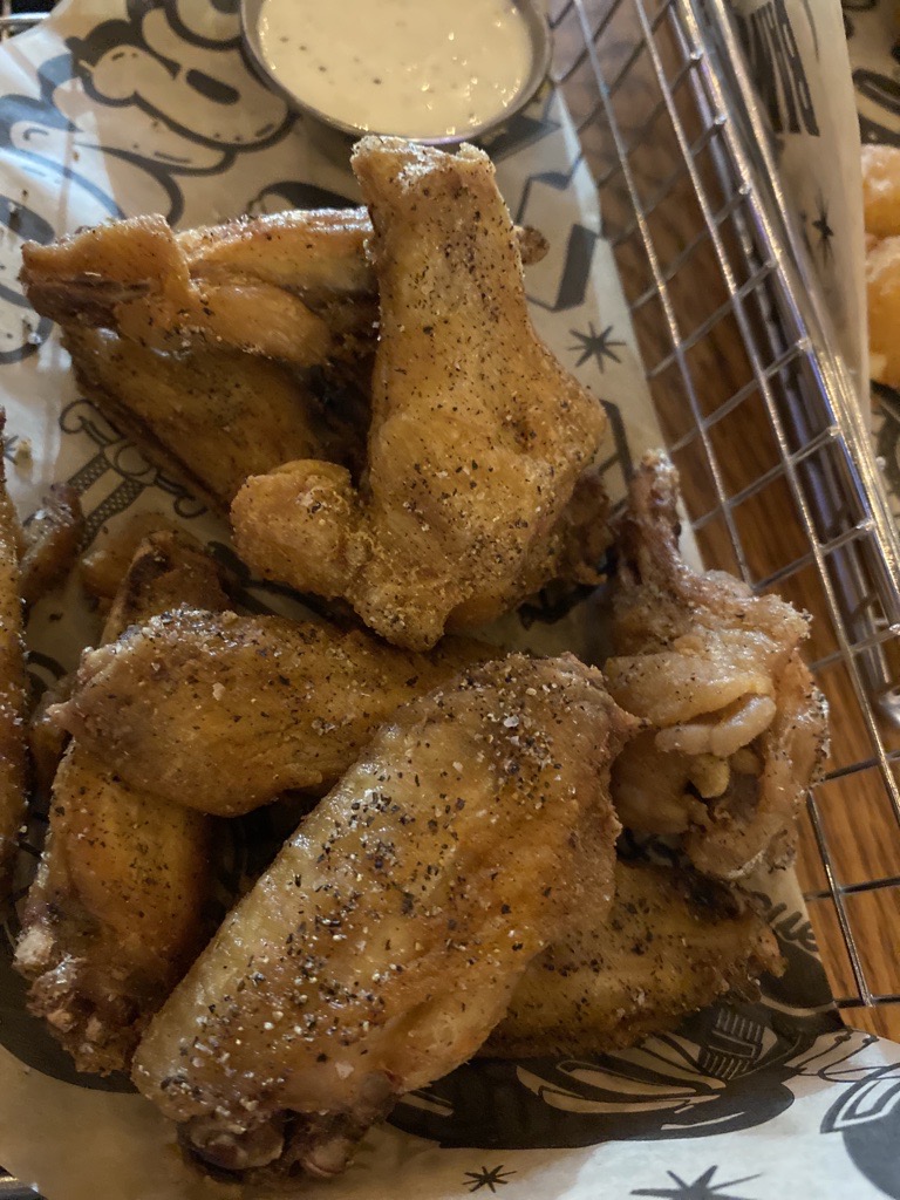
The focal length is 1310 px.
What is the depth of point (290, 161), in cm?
29.6
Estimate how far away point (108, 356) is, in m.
0.25
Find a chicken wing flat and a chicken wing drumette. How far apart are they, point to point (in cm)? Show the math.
Chicken wing flat: pixel (120, 867), depth ≈ 20.7 cm
Chicken wing drumette: pixel (441, 425), depth ≈ 22.7 cm
Difference across the image ≈ 8.8 cm
Depth difference = 22.7 − 20.7 = 2.0 cm
Straight-line distance = √(difference across the image² + depth difference²) = √(8.8² + 2.0²) = 9.0 cm
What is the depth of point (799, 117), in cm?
27.4
